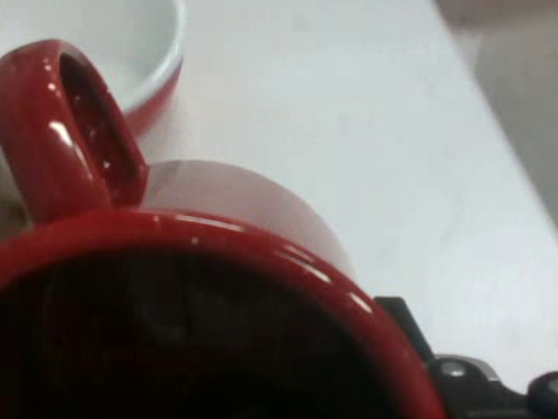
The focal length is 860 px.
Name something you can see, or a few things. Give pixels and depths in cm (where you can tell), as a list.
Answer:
- red mug (154, 360)
- bowl (75, 26): 56.5 cm

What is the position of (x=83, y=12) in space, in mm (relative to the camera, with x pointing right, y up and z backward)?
(-130, 131, -562)

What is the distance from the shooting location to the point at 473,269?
48.0cm

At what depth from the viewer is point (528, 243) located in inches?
19.12

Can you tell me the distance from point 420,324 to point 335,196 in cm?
9.3

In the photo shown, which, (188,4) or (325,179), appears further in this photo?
(188,4)

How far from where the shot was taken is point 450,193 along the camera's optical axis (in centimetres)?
50.7

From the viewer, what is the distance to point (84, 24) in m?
0.565

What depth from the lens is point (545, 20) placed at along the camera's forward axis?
1.315 m

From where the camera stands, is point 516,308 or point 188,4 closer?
point 516,308

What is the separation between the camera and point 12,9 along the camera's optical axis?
553 mm

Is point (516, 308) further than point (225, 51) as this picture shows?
No

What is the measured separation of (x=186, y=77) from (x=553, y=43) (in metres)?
0.871

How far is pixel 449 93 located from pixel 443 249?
0.112 metres

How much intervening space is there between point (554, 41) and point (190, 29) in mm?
849

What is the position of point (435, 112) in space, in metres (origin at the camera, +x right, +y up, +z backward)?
(0.096, 0.060, -0.538)

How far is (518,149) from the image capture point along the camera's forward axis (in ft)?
3.940

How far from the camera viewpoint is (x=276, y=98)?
55.4 centimetres
